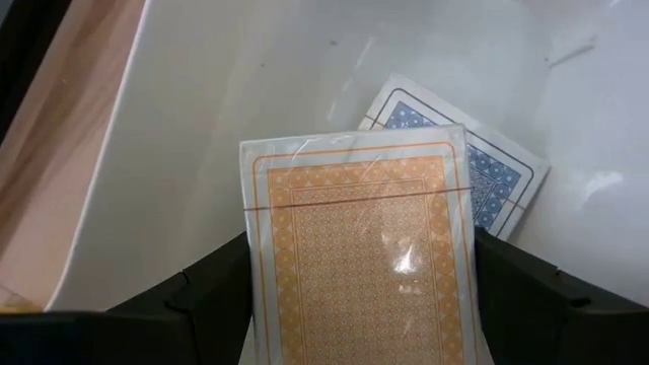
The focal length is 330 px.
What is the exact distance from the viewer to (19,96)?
0.448 ft

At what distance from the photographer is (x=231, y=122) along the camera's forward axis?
5.17 inches

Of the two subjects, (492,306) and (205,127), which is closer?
(492,306)

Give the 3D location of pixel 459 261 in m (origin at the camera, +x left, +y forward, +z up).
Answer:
(-0.035, 0.087, -0.020)

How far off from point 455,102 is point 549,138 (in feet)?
0.128

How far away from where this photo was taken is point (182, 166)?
0.432 feet

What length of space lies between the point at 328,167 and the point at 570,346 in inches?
2.48

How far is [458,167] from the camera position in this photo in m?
0.087

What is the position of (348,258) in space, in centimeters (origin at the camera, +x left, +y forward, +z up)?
(-0.6, 8.7, -1.9)

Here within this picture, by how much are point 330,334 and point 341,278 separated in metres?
0.015

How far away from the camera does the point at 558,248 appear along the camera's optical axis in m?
0.128

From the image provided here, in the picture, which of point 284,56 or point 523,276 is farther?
point 284,56

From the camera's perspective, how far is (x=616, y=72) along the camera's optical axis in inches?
4.96

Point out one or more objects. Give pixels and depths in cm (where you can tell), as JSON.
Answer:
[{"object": "orange card", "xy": [366, 265], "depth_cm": 8.7}, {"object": "blue card", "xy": [503, 183]}]

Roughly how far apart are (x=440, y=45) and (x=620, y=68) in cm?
7.0

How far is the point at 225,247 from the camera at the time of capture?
91mm

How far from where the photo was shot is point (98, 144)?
13.7cm
